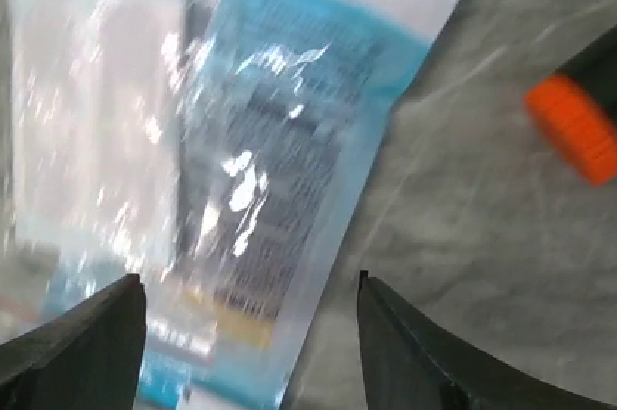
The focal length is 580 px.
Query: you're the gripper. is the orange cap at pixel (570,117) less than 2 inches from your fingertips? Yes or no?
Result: no
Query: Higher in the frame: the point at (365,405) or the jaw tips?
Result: the jaw tips
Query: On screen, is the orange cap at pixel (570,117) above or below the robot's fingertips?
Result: above
